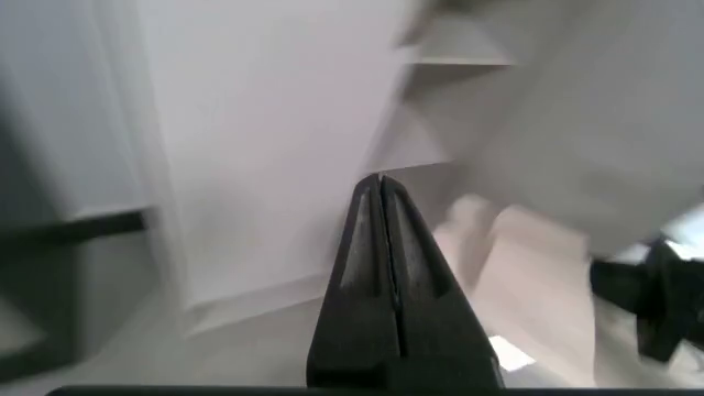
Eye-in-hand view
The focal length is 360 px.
Need to know the nearer one: the surface at (32, 124) or the surface at (620, 300). surface at (620, 300)
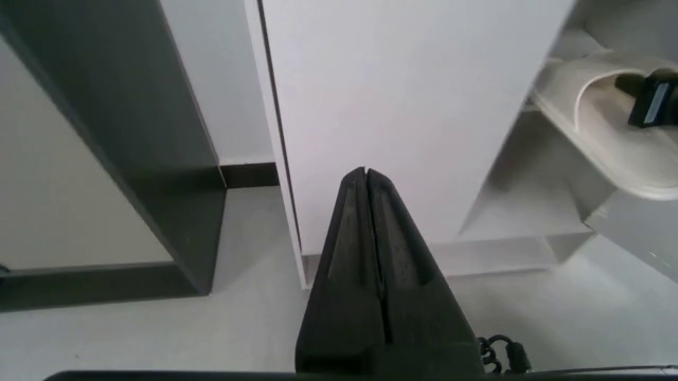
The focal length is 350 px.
Need to know the nearer one: the surface at (219, 357) or the surface at (288, 118). surface at (288, 118)
